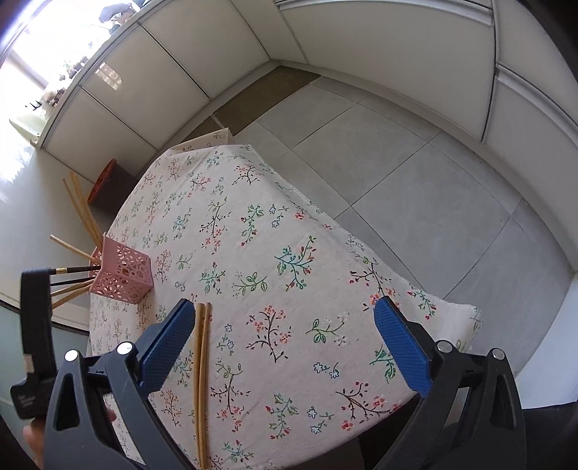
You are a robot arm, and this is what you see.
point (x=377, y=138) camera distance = 55.0 centimeters
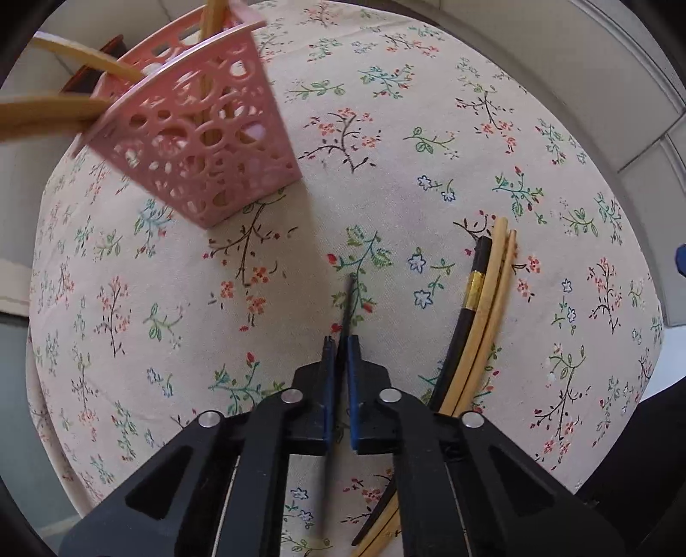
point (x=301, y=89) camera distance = 16.1 centimeters
